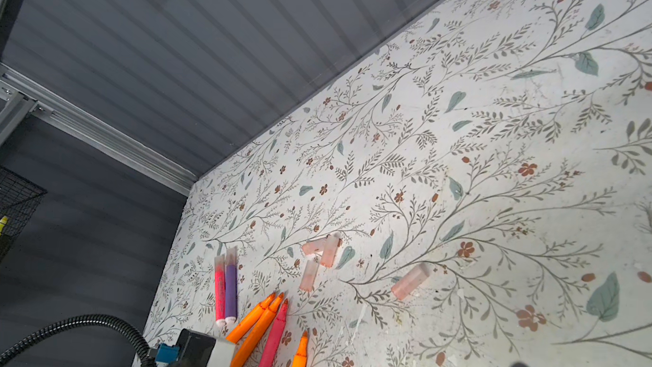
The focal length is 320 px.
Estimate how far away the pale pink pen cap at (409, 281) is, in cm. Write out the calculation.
Real size ≈ 4.2 cm
Edge pixels: (395, 295), (428, 265)
Size in pixels = √((428 - 395)² + (295 - 265)²) = 45 px
Depth = focal length × real size / size in pixels = 320 × 4.2 / 45 = 29.9 cm
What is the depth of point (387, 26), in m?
0.577
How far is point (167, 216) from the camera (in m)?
0.848
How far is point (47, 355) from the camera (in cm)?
58.6
